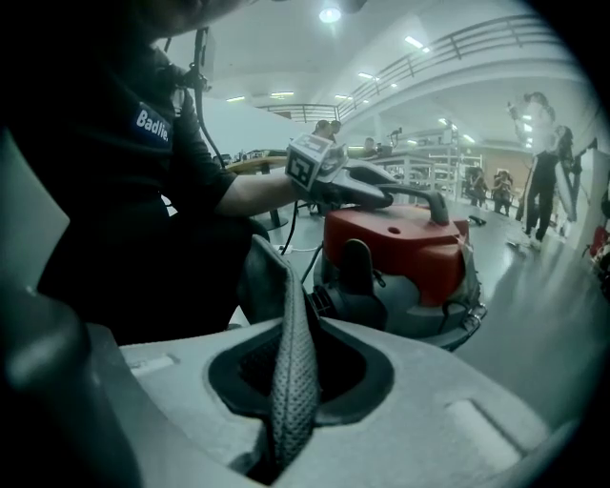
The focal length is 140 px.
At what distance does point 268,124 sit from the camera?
3.124m

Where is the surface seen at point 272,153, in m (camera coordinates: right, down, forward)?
(-0.374, -0.982, 1.370)

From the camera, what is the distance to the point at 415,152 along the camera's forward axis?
272.7cm

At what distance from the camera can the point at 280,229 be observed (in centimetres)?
159.9

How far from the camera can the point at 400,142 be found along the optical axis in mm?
3033

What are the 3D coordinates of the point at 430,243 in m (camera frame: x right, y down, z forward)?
(0.131, -0.002, 0.124)

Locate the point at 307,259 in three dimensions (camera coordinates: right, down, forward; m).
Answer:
(0.003, 0.095, 0.919)

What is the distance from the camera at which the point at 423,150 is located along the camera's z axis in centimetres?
251.0

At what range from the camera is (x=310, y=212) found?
2.140 meters

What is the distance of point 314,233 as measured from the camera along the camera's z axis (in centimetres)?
134.1

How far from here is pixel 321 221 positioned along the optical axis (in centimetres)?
164.7

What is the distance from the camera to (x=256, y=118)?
2.900 m
